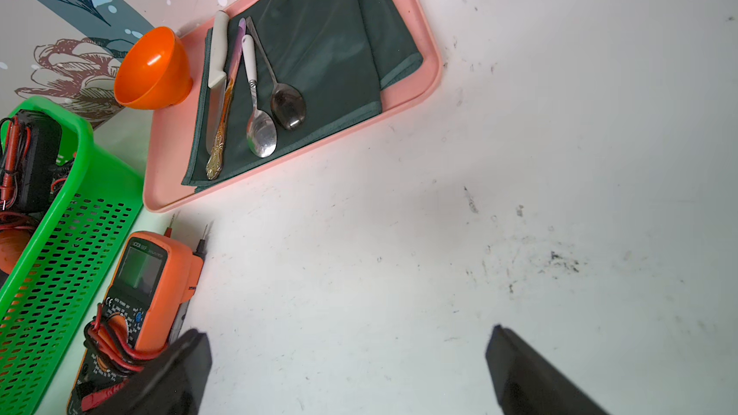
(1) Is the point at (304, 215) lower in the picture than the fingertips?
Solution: No.
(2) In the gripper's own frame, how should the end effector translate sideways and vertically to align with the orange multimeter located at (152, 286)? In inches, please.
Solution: 7.2 in left; 4.7 in down.
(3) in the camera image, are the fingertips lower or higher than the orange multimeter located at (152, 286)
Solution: Lower.
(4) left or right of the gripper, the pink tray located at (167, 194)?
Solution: Left.
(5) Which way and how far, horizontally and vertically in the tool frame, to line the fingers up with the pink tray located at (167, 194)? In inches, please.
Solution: 9.0 in left; 3.8 in down.
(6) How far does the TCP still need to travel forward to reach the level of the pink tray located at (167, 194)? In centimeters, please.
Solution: Approximately 25.6 cm.
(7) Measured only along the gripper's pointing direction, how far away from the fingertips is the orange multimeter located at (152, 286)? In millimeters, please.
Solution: Approximately 136 mm.
